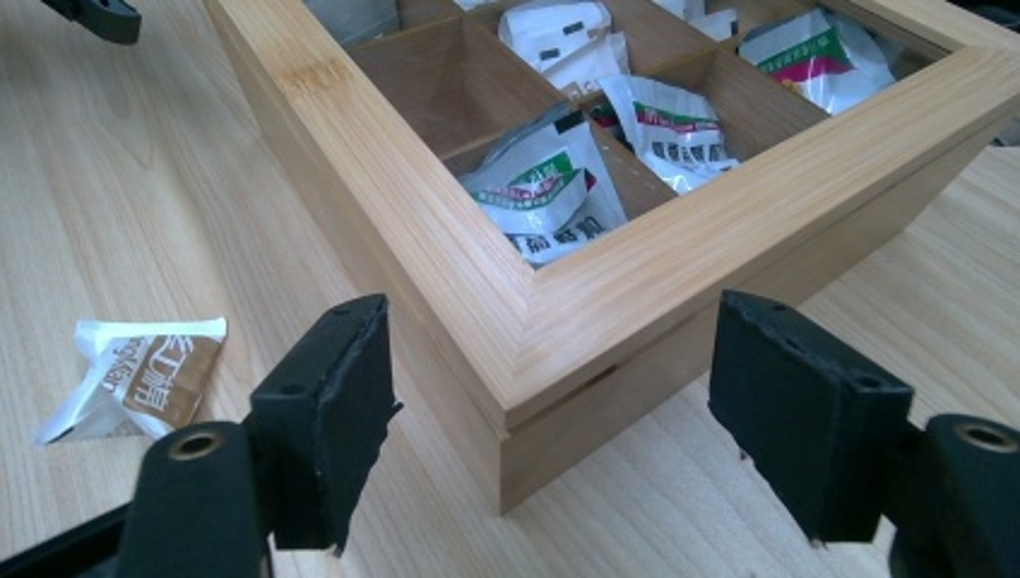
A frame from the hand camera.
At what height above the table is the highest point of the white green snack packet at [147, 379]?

3.2cm.

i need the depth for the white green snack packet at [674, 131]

18.5cm.

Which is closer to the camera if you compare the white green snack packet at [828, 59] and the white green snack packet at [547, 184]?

The white green snack packet at [547, 184].

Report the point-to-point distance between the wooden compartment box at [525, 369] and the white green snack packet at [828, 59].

20.1cm.

